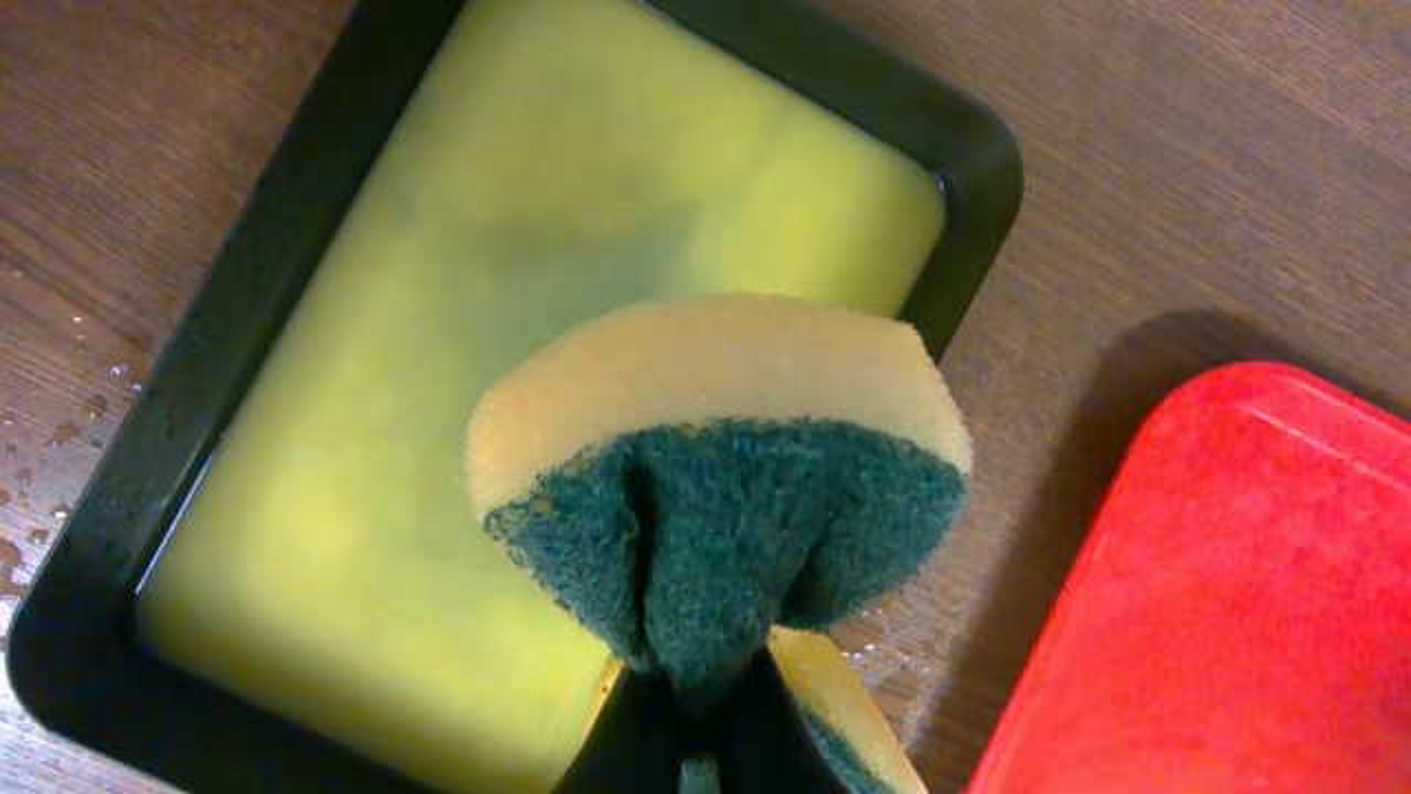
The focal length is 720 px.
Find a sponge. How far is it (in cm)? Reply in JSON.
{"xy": [717, 455], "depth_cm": 6.2}
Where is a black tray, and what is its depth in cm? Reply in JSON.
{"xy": [100, 693], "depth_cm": 20.2}
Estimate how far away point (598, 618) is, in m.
0.073
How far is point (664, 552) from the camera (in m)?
0.069
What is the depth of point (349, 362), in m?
0.226
